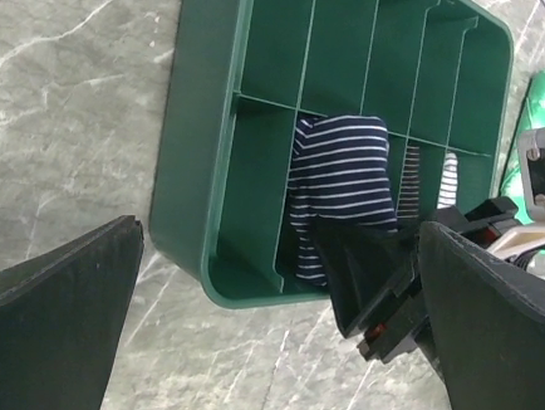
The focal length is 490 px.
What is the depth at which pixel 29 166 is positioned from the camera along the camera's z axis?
0.278 meters

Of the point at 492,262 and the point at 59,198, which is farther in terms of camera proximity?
the point at 59,198

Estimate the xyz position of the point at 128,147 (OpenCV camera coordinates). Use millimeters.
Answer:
(-90, -36, 311)

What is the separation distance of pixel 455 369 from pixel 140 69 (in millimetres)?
260

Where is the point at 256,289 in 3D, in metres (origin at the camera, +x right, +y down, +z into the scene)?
(-0.009, 0.050, 0.299)

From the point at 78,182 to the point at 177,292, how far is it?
105 millimetres

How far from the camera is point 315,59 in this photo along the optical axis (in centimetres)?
35.0

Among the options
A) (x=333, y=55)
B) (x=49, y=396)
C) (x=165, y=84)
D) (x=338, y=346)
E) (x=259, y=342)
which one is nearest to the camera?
(x=49, y=396)

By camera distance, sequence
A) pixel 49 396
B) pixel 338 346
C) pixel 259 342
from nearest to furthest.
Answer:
pixel 49 396
pixel 259 342
pixel 338 346

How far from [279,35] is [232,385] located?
0.267 metres

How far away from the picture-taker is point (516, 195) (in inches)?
24.30

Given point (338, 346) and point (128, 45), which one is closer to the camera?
point (128, 45)

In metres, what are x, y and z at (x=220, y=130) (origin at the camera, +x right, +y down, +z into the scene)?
(-0.026, -0.037, 0.245)

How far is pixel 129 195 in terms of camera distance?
12.50 inches

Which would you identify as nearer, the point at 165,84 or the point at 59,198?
the point at 59,198

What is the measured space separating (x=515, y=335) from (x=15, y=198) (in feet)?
0.877

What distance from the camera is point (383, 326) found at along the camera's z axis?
26.7 cm

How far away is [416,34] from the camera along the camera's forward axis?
1.190 ft

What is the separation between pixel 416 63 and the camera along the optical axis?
36.4 centimetres

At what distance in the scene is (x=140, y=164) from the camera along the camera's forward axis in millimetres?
318

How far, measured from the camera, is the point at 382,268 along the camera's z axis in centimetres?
26.9

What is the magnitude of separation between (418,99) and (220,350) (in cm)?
26.0

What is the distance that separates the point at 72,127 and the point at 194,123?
73mm
